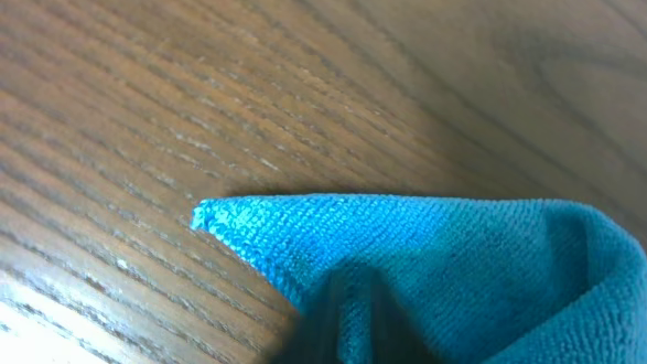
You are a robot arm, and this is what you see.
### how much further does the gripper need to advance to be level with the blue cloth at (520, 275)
approx. 14 mm

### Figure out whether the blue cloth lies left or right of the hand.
right

